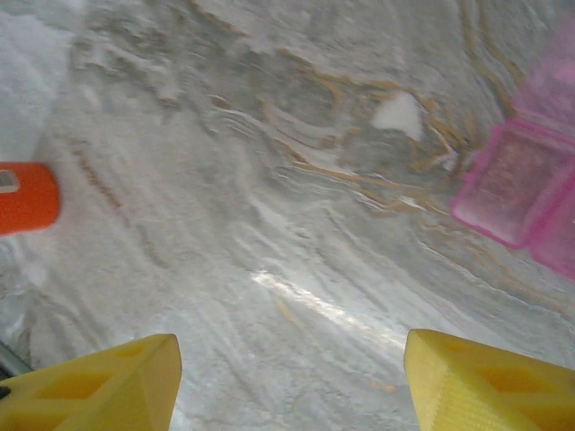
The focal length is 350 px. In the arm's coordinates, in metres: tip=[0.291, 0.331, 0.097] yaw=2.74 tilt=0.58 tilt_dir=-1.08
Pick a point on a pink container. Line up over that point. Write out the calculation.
Pink container: pixel (514, 184)
Going straight down, the gripper lands at: (369, 276)
Offset right in the picture ≈ 0.057 m
Offset up in the picture ≈ 0.042 m
Picture right, in the arm's axes = (cos(yaw), sin(yaw)) = (cos(2.74), sin(2.74)) = (-0.920, 0.391)
Picture up, in the arm's axes = (-sin(yaw), cos(yaw)) = (-0.391, -0.920)
Move = offset right × picture right + offset up × picture up = 0.057 × (-0.920, 0.391) + 0.042 × (-0.391, -0.920) = (-0.069, -0.016) m
Target = tip + move = (0.291, 0.331) + (-0.069, -0.016) = (0.222, 0.315) m
Distance to move = √((-0.069)² + (-0.016)²) = 0.071 m
Lined up before the move (within 0.02 m)? 0.071 ≥ 0.02, so no
